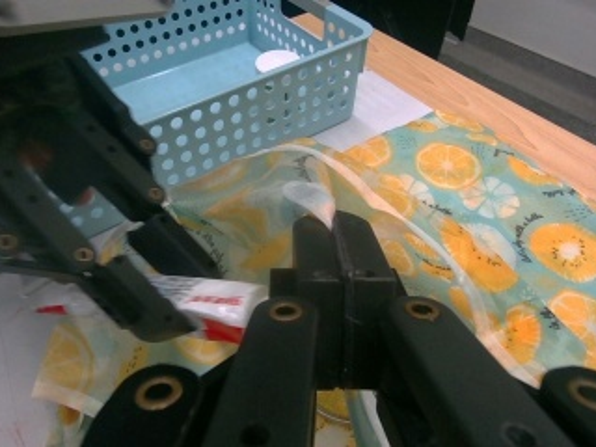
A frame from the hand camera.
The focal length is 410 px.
1. The surface at (207, 285) and the surface at (460, 166): which is further from the camera?
the surface at (460, 166)
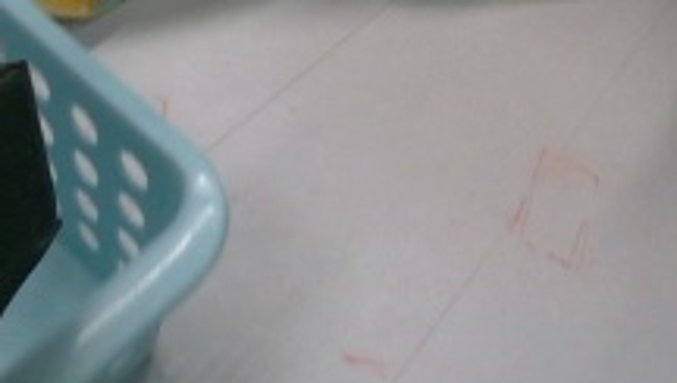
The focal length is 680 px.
2. The surface at (459, 48) and the surface at (167, 158): which is further from the camera?
the surface at (459, 48)
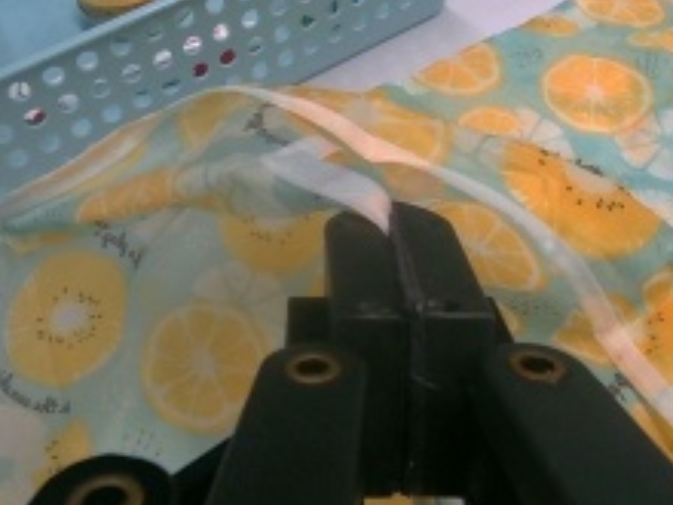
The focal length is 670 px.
3. The surface at (650, 182) and the surface at (521, 454): which is further from the camera?
the surface at (650, 182)
